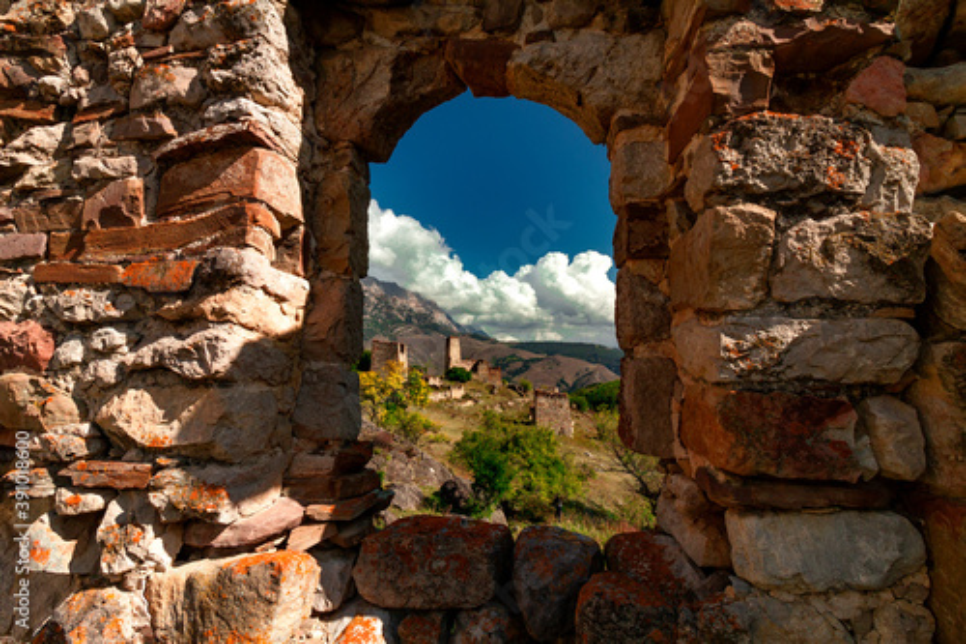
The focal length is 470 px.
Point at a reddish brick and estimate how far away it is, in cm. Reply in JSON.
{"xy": [169, 236], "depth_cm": 101.5}
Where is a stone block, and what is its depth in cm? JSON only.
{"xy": [796, 351], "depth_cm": 85.1}
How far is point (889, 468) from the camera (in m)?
0.834
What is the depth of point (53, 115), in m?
1.095
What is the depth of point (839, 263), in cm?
85.4
